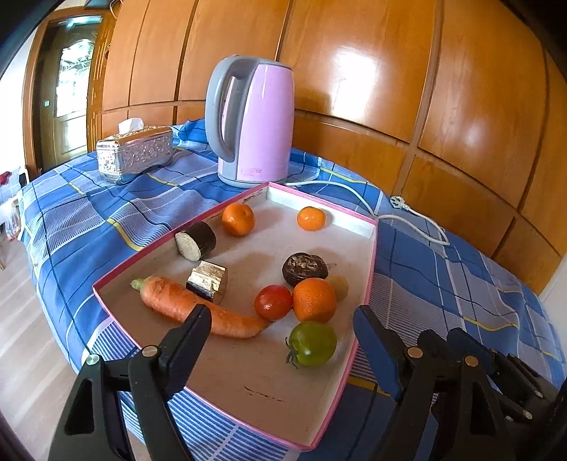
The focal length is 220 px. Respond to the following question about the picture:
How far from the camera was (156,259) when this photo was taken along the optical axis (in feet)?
0.60

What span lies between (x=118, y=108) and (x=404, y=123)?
4.020 feet

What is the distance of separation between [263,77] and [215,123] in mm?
116

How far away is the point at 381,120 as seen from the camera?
0.42m

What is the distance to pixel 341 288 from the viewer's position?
188mm

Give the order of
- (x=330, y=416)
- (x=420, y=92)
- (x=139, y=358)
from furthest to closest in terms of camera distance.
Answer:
(x=420, y=92) > (x=330, y=416) > (x=139, y=358)

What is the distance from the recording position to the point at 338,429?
0.10m

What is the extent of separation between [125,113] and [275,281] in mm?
1110

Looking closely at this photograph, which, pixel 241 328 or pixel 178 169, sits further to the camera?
pixel 178 169

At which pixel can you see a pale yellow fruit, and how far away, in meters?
(340, 287), 0.188 meters

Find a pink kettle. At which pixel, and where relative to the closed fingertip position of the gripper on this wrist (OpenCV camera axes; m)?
[255,121], offset (-0.043, -0.245, 0.188)

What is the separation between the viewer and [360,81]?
384 millimetres

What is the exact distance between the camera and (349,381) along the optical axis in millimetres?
136

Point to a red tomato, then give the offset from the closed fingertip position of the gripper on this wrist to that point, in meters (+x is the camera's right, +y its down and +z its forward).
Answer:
(273, 301), offset (-0.006, 0.006, 0.028)

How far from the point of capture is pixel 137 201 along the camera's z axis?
0.28 meters

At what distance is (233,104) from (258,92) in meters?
0.05

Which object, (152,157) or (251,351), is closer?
(251,351)

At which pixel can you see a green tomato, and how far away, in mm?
[314, 342], 132 mm

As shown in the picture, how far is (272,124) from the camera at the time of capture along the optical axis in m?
0.33

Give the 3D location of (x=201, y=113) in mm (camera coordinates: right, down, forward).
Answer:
(-264, -441, 589)

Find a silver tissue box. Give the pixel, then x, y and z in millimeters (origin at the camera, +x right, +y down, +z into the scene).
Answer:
(135, 154), at (-308, -194, 352)

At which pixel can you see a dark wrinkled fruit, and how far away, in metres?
(305,268), 0.200 metres

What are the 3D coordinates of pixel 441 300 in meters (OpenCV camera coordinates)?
(0.229, 0.076, 0.242)
